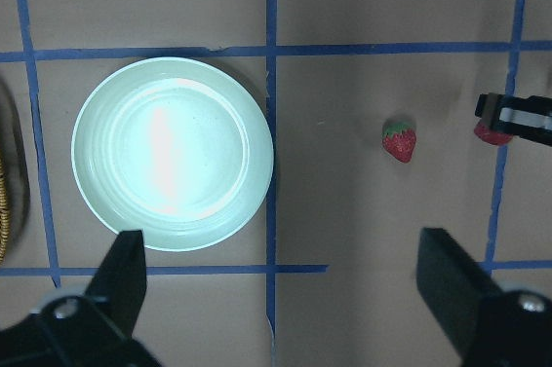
To avoid the plate at 172,145, the gripper should sidestep right.
Compared with the jaws, the strawberry at 399,135 is further to the right in the image.
